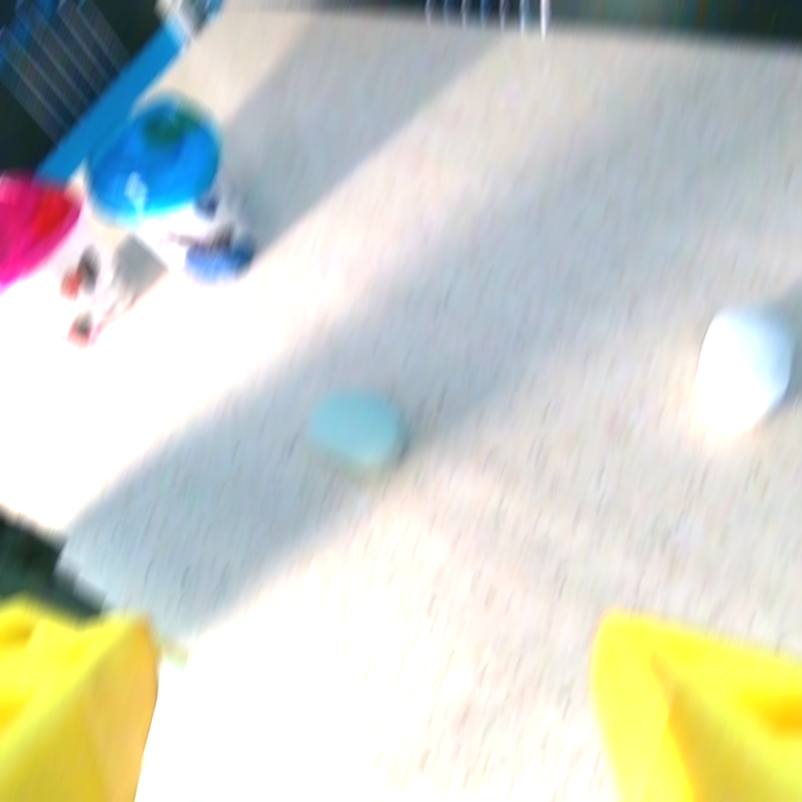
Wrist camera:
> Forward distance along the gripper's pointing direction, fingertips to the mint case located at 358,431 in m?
0.269m
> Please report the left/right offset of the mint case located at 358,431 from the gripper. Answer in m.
left by 0.006m
